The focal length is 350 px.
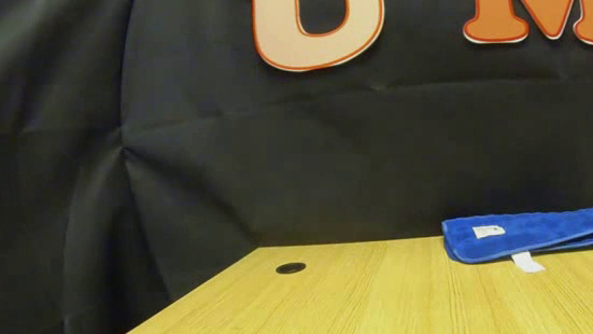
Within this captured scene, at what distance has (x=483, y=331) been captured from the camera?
27.6cm

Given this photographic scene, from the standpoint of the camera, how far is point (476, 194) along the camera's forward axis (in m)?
0.57

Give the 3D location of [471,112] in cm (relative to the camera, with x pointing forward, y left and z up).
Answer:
(54.3, -30.0, 11.7)

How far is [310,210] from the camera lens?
0.70 metres

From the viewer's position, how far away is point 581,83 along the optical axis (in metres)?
0.44

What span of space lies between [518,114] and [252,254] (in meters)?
0.61

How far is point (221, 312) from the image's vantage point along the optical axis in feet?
1.43

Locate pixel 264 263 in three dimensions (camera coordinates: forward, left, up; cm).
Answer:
(64.5, 7.0, -20.6)

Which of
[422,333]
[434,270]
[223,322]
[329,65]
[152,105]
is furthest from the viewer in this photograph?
[152,105]

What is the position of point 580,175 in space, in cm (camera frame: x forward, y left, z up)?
(46.9, -50.7, -0.2)

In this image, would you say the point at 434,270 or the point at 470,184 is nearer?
the point at 434,270

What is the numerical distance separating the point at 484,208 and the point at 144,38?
852mm

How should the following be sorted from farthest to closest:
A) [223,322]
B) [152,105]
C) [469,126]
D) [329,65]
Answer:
[152,105]
[329,65]
[469,126]
[223,322]

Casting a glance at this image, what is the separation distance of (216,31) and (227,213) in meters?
0.45

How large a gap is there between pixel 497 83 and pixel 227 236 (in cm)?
65.6

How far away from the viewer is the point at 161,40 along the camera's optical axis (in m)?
0.71

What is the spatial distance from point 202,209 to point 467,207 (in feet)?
1.83

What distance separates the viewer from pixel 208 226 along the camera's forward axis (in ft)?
2.47

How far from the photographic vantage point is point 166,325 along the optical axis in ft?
1.32

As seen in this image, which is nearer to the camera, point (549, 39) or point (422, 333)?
point (422, 333)

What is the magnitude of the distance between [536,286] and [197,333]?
443 mm

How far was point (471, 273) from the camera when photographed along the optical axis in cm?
42.9

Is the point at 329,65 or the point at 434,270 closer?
the point at 434,270
